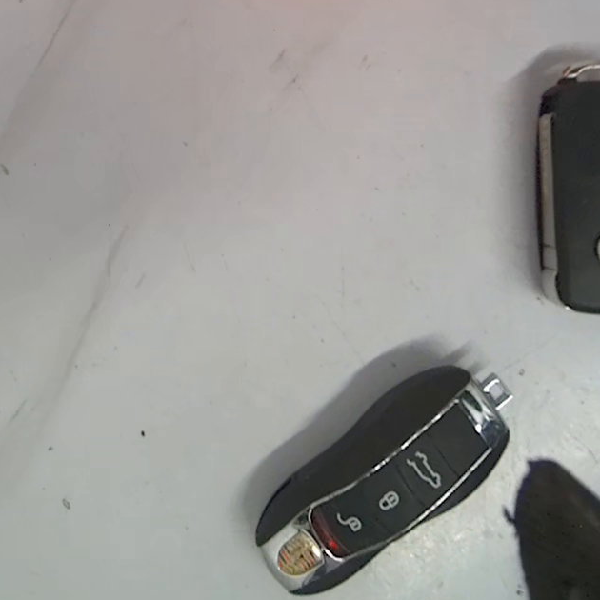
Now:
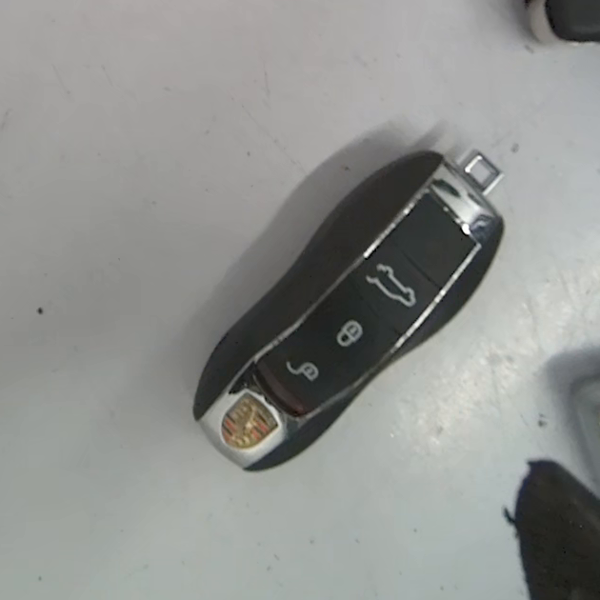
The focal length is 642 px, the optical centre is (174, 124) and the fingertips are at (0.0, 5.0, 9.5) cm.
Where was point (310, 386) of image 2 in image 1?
[353, 535]
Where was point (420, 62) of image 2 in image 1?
[458, 294]
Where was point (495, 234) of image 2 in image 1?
[503, 442]
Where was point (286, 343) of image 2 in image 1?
[338, 498]
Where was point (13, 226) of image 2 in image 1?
[133, 363]
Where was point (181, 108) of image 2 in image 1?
[276, 296]
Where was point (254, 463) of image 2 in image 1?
[298, 588]
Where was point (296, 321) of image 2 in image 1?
[350, 484]
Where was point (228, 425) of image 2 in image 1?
[283, 554]
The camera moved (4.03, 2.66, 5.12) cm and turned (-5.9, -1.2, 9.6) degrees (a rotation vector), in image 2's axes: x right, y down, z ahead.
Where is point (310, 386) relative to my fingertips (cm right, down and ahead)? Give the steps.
Match in image 1: (353, 535)
Lens distortion: small
With the camera's turn undone = (353, 535) rotated by (5.9, 1.2, -9.6) degrees = (415, 416)
Shift in x = 415 − 310 = 105 px
Pixels from centre = 415 − 174 = 241 px
Depth = (focal length × move right − pixels from centre × move ahead) ÷ shift = (642 × 4.03 − 241 × 5.12) ÷ 105 = (2587.26 − 1233.92) ÷ 105 = 1353.34 ÷ 105 = 12.9 cm
Right of the camera ≈ 2.8 cm
Down from the camera ≈ 5.0 cm
Offset = (right, down, depth) − fingertips = (2.8, 5.0, 12.9) − (0.0, 5.0, 9.5) = (2.8, 0.0, 3.4) cm
Would closing now pinch that exact spot? no
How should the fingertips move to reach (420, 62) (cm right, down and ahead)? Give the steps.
Match in image 1: (458, 294)
Lens distortion: small, but non-square pixels can throw off triangulation
Depth ≈ 14.6 cm
Right of the camera = (x − centre x) × depth ÷ focal length = (420 − 174) × 14.6 ÷ 642 = 5.6 cm
Down from the camera = (y − centre y) × depth ÷ focal length = (62 − 124) × 14.6 ÷ 642 = -1.4 cm
Offset = (right, down, depth) − fingertips = (5.6, -1.4, 14.6) − (0.0, 5.0, 9.5) = (5.6, -6.4, 5.1) cm
Would closing now pinch that exact spot? no
